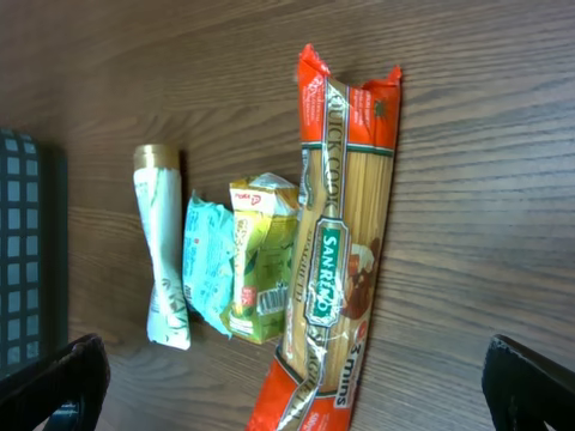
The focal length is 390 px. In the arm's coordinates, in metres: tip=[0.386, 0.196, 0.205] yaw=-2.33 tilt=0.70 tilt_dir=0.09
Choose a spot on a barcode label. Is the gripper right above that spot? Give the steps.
Barcode label: at (271, 298)
Spot straight below the gripper: (457, 267)
Gap right in the picture ≈ -0.140 m
Gap up in the picture ≈ -0.033 m
Picture right, in the arm's axes = (cos(yaw), sin(yaw)) = (cos(-2.33), sin(-2.33)) = (-0.688, -0.725)
Picture up, in the arm's axes = (-sin(yaw), cos(yaw)) = (0.725, -0.688)
Move = gap right × picture right + gap up × picture up = -0.140 × (-0.688, -0.725) + (-0.033) × (0.725, -0.688) = (0.072, 0.124) m
Goal = tip + move = (0.386, 0.196) + (0.072, 0.124) = (0.458, 0.320) m
Length of the move = √(0.072² + 0.124²) = 0.143 m
Lined up (within 0.02 m)? 0.143 ≥ 0.02, so no
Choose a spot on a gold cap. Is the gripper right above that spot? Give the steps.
Gold cap: at (155, 155)
Spot straight below the gripper: (457, 267)
Gap right in the picture ≈ -0.287 m
Gap up in the picture ≈ 0.099 m
Picture right, in the arm's axes = (cos(yaw), sin(yaw)) = (cos(-2.33), sin(-2.33)) = (-0.688, -0.725)
Picture up, in the arm's axes = (-sin(yaw), cos(yaw)) = (0.725, -0.688)
Move = gap right × picture right + gap up × picture up = -0.287 × (-0.688, -0.725) + 0.099 × (0.725, -0.688) = (0.269, 0.140) m
Goal = tip + move = (0.386, 0.196) + (0.269, 0.140) = (0.655, 0.336) m
Length of the move = √(0.269² + 0.140²) = 0.303 m
Lined up (within 0.02 m)? 0.303 ≥ 0.02, so no
